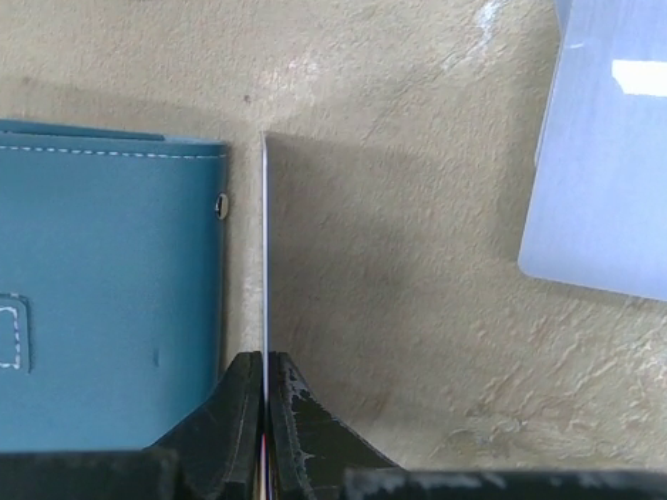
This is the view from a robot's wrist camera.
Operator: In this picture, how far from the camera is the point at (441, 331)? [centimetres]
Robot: ~15.2cm
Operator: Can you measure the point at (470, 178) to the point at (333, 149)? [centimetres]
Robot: ~3.2cm
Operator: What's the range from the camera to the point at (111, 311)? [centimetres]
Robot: ~15.0cm
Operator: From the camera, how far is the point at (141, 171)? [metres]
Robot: ~0.141m
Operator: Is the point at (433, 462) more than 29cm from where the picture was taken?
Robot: no
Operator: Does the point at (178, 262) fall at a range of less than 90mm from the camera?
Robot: no
